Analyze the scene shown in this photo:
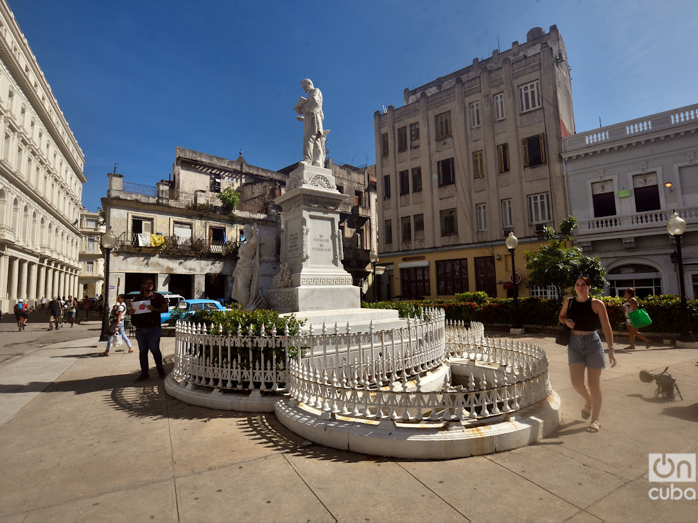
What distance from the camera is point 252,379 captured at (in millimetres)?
5190

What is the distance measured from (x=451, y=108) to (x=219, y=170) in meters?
21.0

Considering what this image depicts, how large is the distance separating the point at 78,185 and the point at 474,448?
214 feet

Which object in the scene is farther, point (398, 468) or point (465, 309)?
point (465, 309)

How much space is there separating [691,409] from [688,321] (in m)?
7.83

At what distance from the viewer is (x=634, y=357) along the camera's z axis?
880cm

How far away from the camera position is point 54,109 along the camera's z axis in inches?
1607

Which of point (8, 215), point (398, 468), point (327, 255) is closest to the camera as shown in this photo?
point (398, 468)

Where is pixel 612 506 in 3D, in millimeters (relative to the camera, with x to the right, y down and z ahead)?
(1905, 1772, 2628)

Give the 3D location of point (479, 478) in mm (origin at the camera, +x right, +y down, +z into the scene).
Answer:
(1112, 1845, 3085)

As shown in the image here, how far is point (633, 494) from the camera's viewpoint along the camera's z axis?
2782 millimetres

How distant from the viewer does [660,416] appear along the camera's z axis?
14.7 feet

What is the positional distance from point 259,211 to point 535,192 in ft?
72.4

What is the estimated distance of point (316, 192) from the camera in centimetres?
889

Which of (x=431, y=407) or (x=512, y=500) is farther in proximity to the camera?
(x=431, y=407)

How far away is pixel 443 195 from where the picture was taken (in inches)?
1012

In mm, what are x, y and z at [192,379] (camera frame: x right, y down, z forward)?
(-2502, 1886, 5761)

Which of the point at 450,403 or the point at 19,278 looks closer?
the point at 450,403

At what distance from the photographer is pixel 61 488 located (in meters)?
3.01

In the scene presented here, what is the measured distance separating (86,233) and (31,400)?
62474 mm

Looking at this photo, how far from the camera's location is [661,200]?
1812 centimetres

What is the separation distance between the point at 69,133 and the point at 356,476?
2343 inches

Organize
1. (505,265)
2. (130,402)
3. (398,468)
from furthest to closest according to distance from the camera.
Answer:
(505,265) → (130,402) → (398,468)
